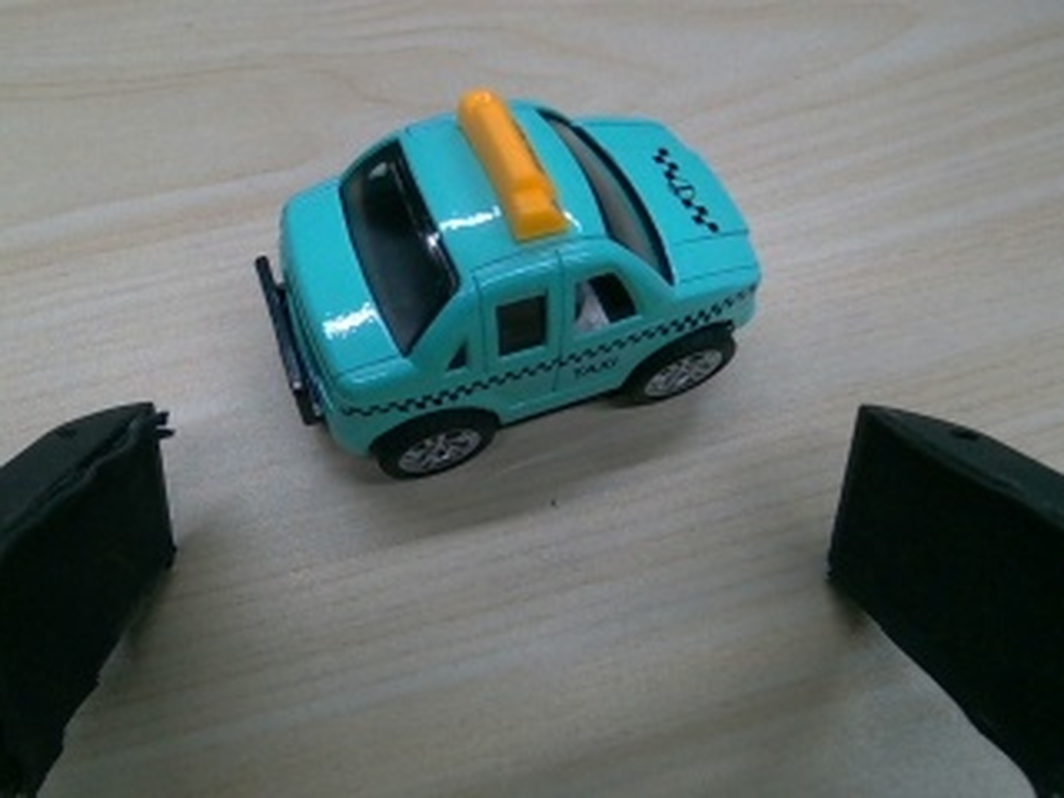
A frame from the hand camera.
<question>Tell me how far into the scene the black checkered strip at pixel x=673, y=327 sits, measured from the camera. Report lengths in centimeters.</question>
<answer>9.5 centimeters</answer>
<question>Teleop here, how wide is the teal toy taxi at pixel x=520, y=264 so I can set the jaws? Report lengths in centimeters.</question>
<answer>4.0 centimeters</answer>
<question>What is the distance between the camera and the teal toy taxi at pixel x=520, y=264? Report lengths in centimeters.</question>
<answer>8.1 centimeters</answer>
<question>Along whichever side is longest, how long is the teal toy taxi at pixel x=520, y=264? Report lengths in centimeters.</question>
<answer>6.4 centimeters</answer>
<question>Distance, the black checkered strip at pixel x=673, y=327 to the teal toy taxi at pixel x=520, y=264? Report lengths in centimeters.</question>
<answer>2.6 centimeters</answer>
